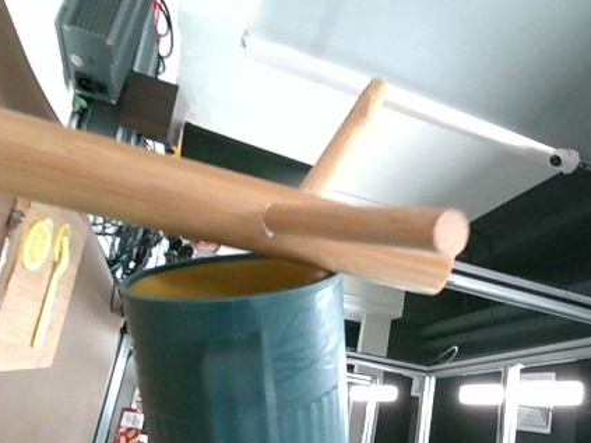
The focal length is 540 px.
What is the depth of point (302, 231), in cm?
16.0
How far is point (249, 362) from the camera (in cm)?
16.1
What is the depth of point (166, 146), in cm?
85.2
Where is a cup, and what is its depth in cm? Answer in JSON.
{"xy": [236, 336], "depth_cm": 15.9}
